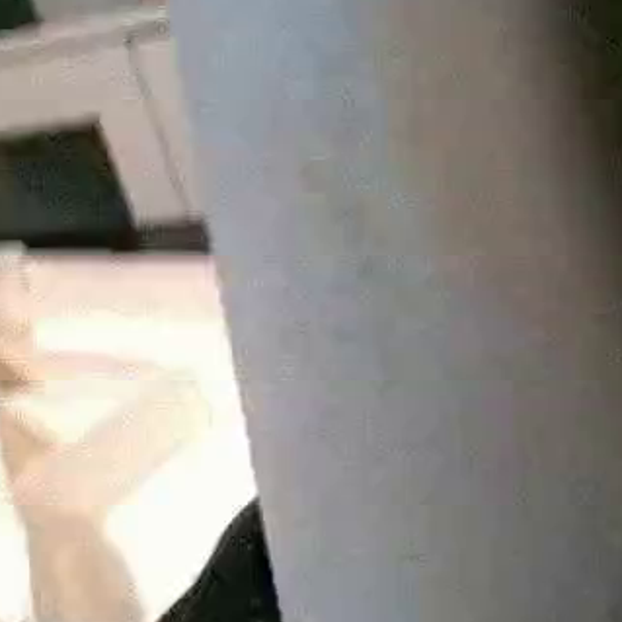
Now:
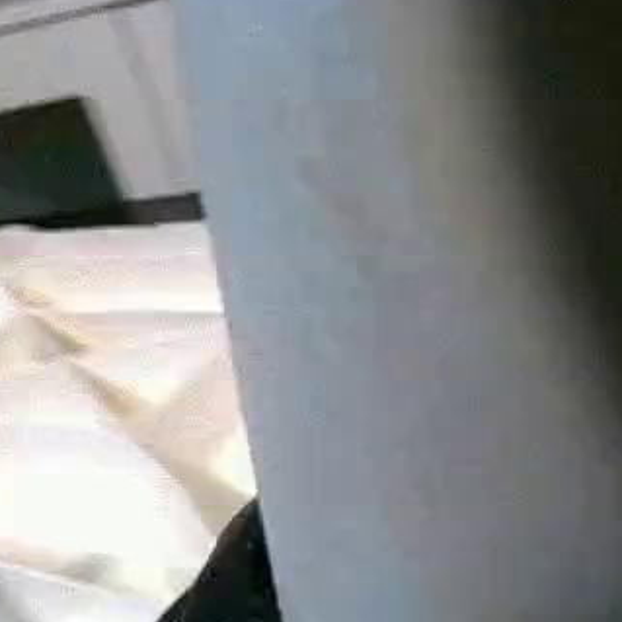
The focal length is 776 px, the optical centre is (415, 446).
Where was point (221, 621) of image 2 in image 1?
on the gripper
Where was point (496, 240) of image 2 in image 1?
out of view
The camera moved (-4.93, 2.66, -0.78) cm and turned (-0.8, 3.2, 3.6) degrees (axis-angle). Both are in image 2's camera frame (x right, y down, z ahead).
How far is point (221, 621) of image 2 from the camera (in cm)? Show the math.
Same point in image 1: it moves with the camera, so can't triangulate
Depth ≈ 7.9 cm
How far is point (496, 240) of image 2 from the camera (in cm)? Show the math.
Same point in image 1: out of view, so can't triangulate
Depth ≈ 3.9 cm
